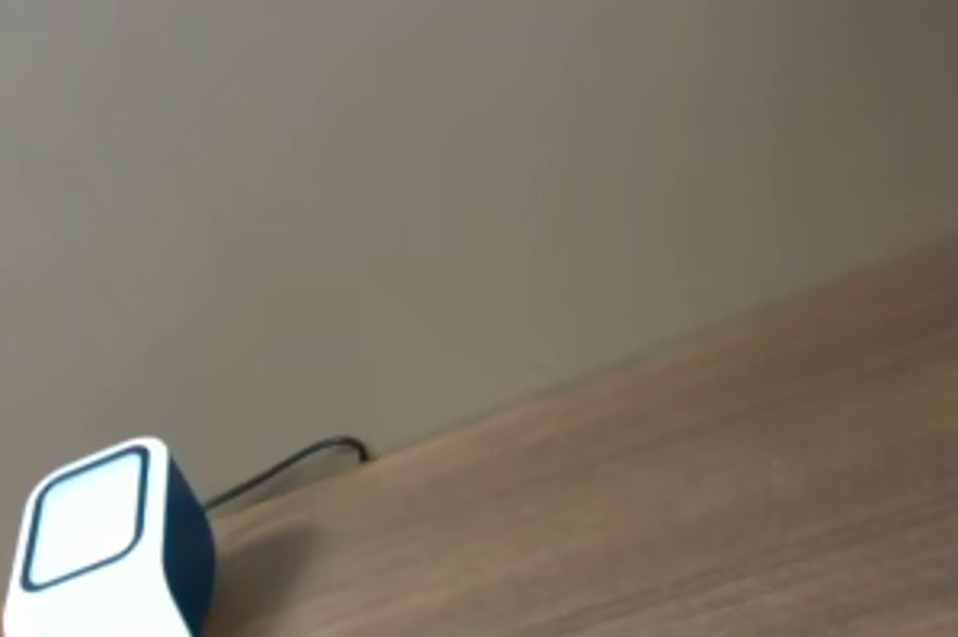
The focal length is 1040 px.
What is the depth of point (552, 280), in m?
0.606
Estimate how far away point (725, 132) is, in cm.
57.0
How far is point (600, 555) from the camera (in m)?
0.460
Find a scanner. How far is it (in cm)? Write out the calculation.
Location: (107, 625)
Edge pixels: (6, 615), (213, 539)
Size in pixels = sqrt((213 - 6)^2 + (615 - 539)^2) = 221 px
Real size: about 10.9 cm
Distance = focal length * real size / size in pixels = 1040 * 10.9 / 221 = 51.3 cm
